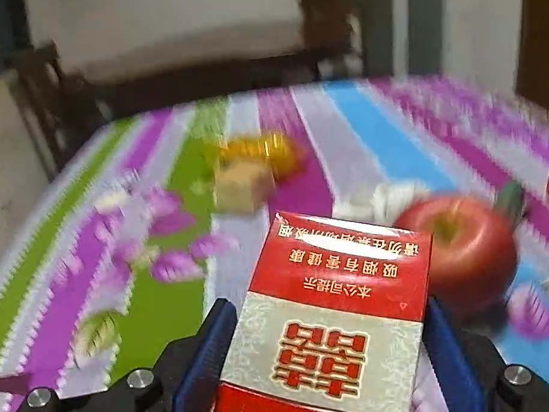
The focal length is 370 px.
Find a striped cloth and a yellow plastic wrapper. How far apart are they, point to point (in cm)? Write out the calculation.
Striped cloth: at (71, 272), depth ~ 25.8 cm
Yellow plastic wrapper: at (274, 150), depth ~ 35.4 cm
Offset across the image ~ 20.2 cm
Depth offset = 35.4 - 25.8 = 9.6 cm
Total distance = sqrt(offset across the image**2 + depth offset**2) = sqrt(20.2**2 + 9.6**2) = 22.4 cm
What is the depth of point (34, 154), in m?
1.39
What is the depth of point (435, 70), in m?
2.47
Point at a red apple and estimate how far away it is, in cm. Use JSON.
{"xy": [475, 250], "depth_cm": 17.2}
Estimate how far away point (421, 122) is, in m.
0.48
